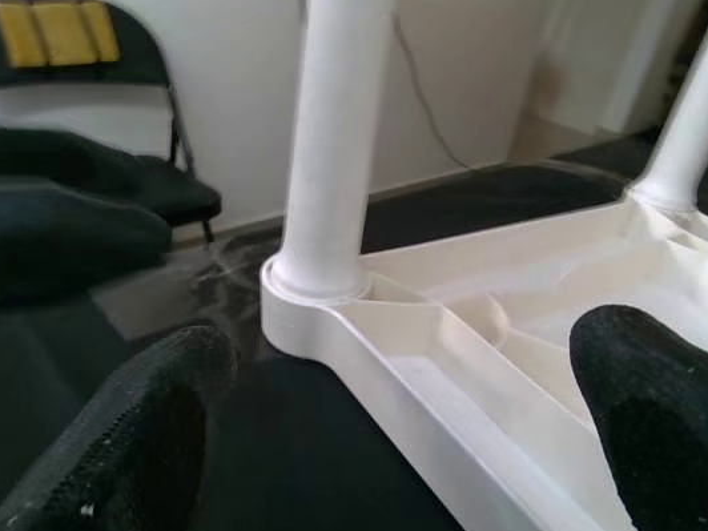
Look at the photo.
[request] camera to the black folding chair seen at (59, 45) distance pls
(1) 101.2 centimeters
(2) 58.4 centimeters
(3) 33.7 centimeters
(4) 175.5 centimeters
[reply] (1)
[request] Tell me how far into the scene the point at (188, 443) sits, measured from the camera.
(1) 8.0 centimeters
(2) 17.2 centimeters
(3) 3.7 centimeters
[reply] (1)
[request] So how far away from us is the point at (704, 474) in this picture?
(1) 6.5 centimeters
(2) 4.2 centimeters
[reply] (1)
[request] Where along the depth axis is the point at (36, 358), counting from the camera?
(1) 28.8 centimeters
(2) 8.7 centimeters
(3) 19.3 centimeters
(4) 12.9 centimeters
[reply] (1)
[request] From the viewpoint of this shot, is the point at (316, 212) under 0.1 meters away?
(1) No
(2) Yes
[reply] (1)
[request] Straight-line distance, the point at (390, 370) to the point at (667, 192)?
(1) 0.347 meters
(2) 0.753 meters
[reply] (1)
